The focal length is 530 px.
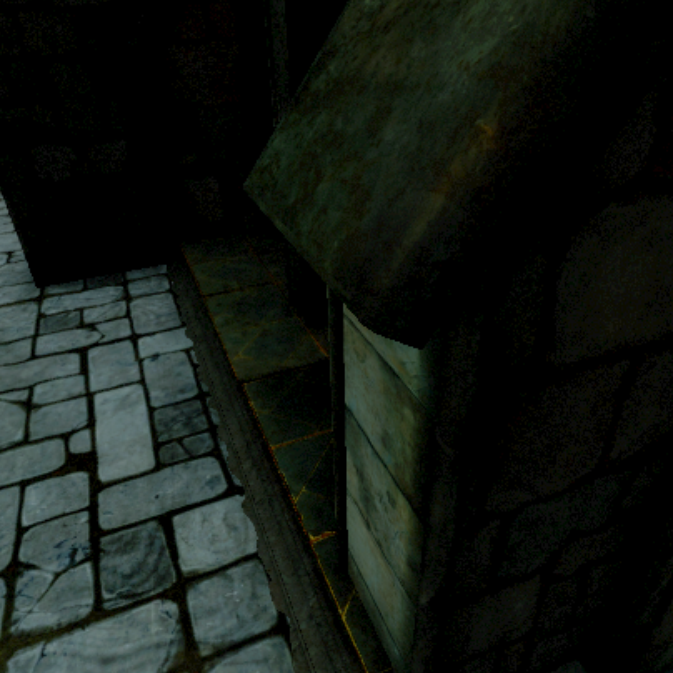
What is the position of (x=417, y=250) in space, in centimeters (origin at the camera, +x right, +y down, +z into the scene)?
(15, -16, 100)

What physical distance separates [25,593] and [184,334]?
113 inches

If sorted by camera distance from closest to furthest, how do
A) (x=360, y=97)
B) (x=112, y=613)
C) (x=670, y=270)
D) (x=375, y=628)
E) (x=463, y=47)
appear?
1. (x=463, y=47)
2. (x=360, y=97)
3. (x=670, y=270)
4. (x=375, y=628)
5. (x=112, y=613)

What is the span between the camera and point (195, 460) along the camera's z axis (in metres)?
4.04

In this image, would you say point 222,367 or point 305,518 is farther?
point 222,367

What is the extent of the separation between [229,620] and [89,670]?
2.43ft

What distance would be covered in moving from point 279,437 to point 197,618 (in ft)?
4.06

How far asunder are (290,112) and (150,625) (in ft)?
9.28

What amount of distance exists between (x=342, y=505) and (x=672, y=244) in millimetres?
1846

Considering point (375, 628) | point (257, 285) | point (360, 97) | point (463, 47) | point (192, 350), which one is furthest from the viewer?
point (257, 285)

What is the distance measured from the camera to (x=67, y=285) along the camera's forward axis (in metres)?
6.55

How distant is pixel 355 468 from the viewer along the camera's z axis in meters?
2.35

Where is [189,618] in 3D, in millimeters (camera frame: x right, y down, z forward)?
(-835, 1600, 3017)

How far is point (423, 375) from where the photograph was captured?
1512mm

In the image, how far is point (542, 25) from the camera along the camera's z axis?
2.99 ft

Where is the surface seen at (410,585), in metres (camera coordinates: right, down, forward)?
(0.28, 0.94, 2.03)

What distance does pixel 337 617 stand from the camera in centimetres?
280

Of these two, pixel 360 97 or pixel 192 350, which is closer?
pixel 360 97

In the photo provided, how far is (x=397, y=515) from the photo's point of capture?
1985 millimetres

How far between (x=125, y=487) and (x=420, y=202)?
3.55 m

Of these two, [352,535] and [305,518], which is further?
[305,518]

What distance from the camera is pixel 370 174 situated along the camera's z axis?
1.16m

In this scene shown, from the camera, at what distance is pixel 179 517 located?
361 cm
